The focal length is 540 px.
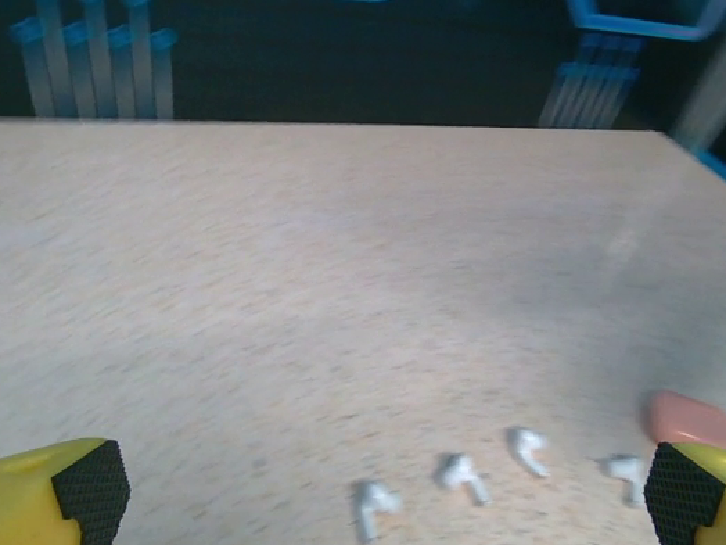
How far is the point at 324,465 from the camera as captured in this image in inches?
12.52

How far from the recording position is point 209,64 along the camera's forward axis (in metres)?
0.558

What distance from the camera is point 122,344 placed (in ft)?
1.169

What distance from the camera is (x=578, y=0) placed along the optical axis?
2.106ft

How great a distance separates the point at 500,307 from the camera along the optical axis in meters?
0.452

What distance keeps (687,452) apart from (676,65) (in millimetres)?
851

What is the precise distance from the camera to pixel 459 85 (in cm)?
66.7

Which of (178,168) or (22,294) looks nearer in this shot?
(22,294)

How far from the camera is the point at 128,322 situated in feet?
1.216

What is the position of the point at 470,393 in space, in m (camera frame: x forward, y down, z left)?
(0.377, 0.085, -0.076)

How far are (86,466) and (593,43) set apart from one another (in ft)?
2.524

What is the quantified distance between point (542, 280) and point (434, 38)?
12.47 inches

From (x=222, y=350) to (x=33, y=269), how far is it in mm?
153

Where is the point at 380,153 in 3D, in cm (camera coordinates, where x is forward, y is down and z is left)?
(61.3, -13.5, -2.0)

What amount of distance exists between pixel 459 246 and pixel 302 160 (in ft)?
0.628

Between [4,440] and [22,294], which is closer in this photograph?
[4,440]

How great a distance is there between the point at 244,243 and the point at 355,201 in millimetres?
127

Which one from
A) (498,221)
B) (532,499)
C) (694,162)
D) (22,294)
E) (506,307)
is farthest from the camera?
(694,162)

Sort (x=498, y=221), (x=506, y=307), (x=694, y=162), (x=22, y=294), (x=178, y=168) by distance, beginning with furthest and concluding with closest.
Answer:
1. (x=694, y=162)
2. (x=498, y=221)
3. (x=178, y=168)
4. (x=506, y=307)
5. (x=22, y=294)

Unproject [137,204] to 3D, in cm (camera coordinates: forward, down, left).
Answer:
(46.7, -5.8, 19.3)

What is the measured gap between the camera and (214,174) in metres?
0.521

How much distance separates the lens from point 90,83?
53.4 cm

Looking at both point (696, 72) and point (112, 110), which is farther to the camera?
point (696, 72)
